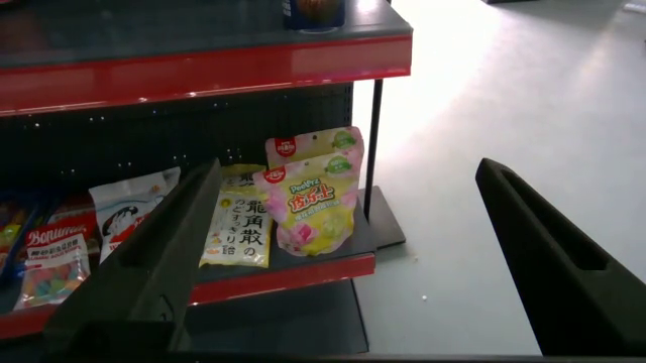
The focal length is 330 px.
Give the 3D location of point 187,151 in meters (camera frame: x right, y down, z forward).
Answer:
(-0.312, -0.071, 0.756)

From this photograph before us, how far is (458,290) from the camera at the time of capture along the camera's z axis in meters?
1.108

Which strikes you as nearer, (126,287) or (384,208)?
(126,287)

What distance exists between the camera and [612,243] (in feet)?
4.120

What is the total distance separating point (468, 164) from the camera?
151.2 cm

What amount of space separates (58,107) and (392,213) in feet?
3.676

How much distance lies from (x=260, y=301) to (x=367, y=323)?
337 millimetres

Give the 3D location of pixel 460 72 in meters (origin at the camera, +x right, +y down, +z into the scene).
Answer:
(0.829, -0.674, 2.016)

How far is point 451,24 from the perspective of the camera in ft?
8.017

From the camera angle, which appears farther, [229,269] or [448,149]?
[448,149]

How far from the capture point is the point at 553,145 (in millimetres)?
1617

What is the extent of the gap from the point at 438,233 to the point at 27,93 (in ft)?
3.991

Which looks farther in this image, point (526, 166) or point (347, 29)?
point (526, 166)

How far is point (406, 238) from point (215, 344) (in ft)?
2.351

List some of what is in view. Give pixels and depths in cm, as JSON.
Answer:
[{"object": "bags", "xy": [307, 192], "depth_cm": 55.6}]

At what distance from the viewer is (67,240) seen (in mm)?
618

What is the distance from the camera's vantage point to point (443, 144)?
5.234ft

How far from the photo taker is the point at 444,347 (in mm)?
990
